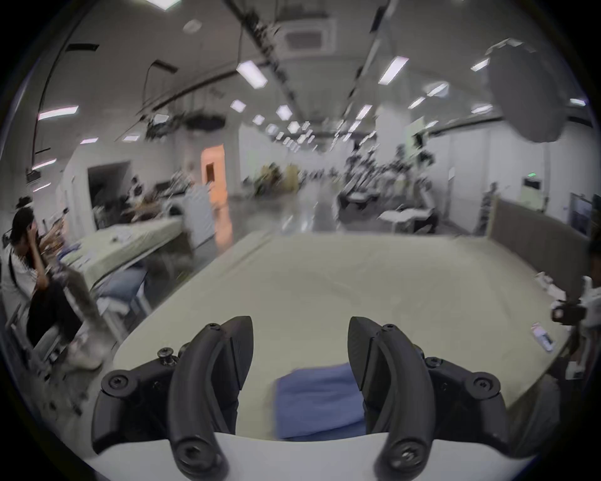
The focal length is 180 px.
**What distance is the spot at pixel [428, 199] from the camera at in m? Digits only.**
2.30

**So how far away from us is the spot at pixel [177, 196] in this picture in m? Digits only.**
2.08

**Of the spot at pixel [442, 185] and the spot at pixel [190, 239], which has the smaller depth?**
spot at pixel [190, 239]

**How much more distant than the spot at pixel [224, 249] is the spot at pixel [156, 148] in m? Digits only.**
2.55

**The spot at pixel [451, 217] — depth in m? Digits only.**
2.68

**So how far is the spot at pixel [177, 196] from the spot at pixel [190, 239] in m? Digits only.**
0.95

